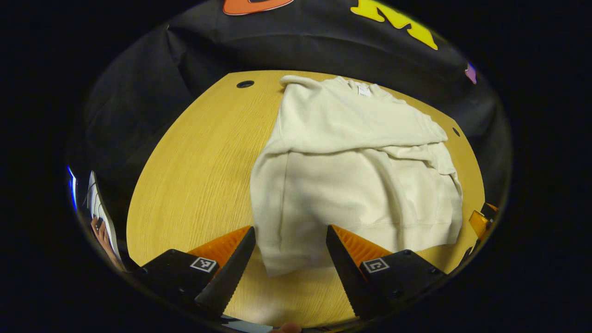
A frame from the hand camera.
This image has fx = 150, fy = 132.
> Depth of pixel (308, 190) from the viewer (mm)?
about 185 millimetres
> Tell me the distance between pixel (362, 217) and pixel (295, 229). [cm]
about 8.6 centimetres
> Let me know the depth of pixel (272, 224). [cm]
about 16.3 centimetres
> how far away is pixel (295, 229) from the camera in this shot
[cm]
about 16.5 centimetres
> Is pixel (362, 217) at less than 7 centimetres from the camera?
nope
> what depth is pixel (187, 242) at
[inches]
about 6.0 inches
